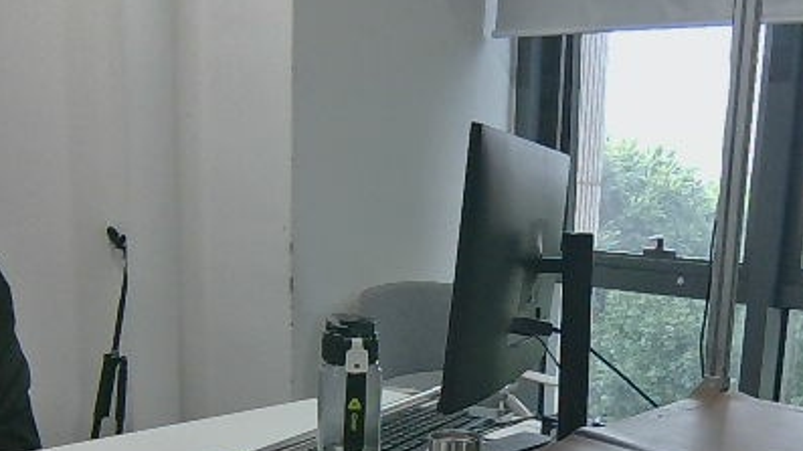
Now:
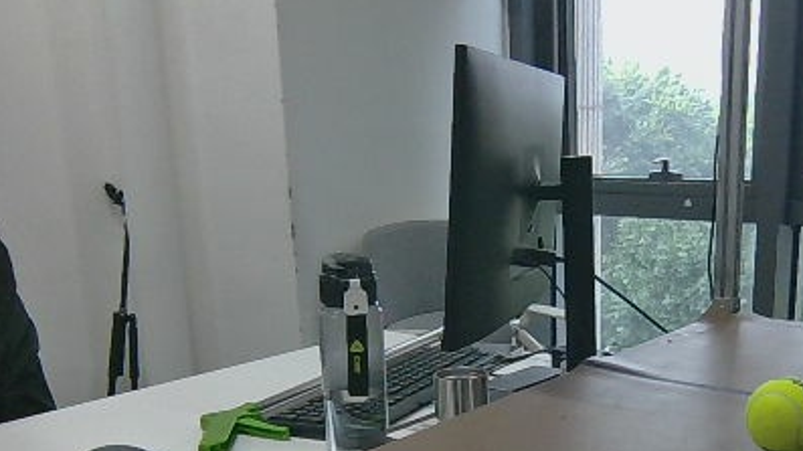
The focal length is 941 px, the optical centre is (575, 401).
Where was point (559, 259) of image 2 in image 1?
[555, 330]
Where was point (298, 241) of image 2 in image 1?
[296, 294]
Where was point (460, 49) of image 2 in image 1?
[475, 127]
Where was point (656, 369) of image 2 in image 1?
[646, 442]
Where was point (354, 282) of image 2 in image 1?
[357, 341]
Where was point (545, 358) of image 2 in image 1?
[534, 425]
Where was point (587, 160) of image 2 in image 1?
[589, 237]
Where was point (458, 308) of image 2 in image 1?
[456, 373]
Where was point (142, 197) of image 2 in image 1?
[144, 242]
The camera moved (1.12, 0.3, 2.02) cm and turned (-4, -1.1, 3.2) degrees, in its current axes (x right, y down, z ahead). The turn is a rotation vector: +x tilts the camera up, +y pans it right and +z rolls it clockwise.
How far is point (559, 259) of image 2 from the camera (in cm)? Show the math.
In image 1: (555, 330)
Lens distortion: small
With the camera's turn undone = (555, 330) rotated by (4, 1.1, -3.2) degrees = (567, 264)
Disparity in x = 567 − 559 = 8 px, too small to triangulate
Depth by eye ≈ 128.3 cm
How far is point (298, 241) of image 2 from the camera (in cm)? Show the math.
In image 1: (296, 294)
Lens distortion: small
With the camera's turn undone = (296, 294) rotated by (4, 1.1, -3.2) degrees = (306, 243)
Disparity in x = 306 − 298 = 8 px, too small to triangulate
Depth by eye ≈ 231.6 cm
